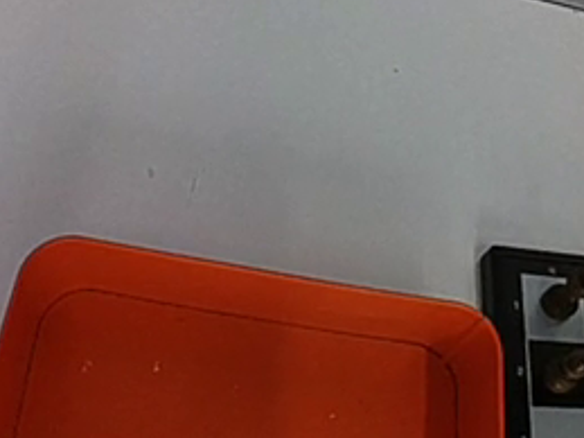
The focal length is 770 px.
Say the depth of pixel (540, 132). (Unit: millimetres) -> 408 millimetres
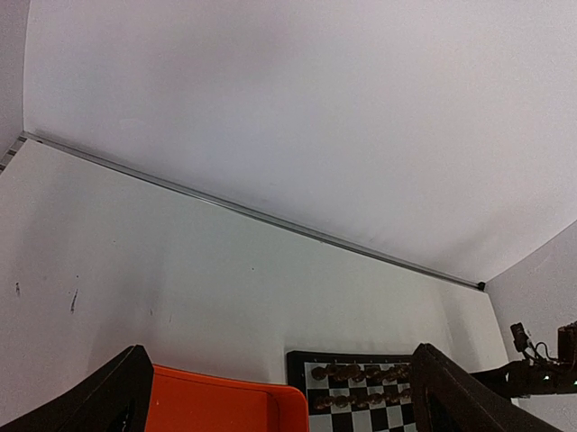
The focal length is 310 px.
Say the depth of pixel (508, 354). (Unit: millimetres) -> 626 millimetres
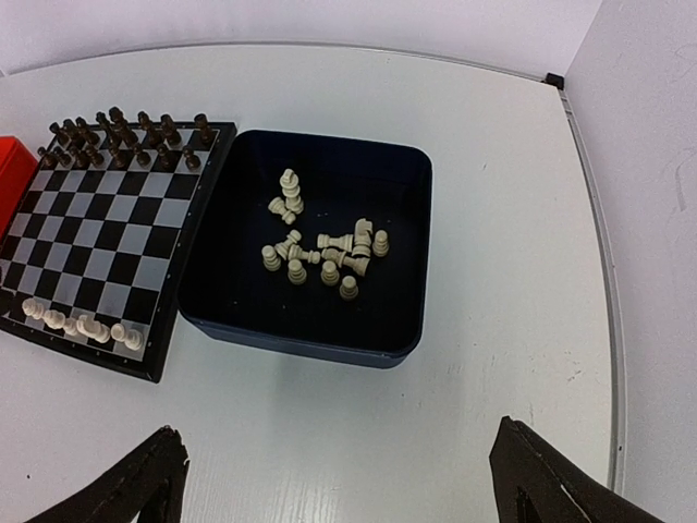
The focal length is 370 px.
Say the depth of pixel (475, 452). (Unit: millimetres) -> 264 millimetres
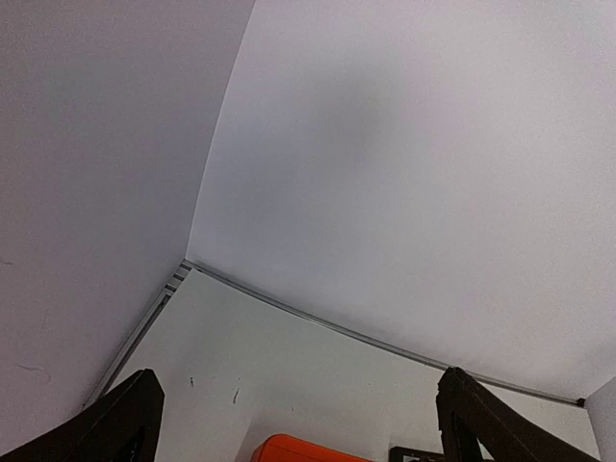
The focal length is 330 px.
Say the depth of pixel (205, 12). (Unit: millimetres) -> 254 millimetres
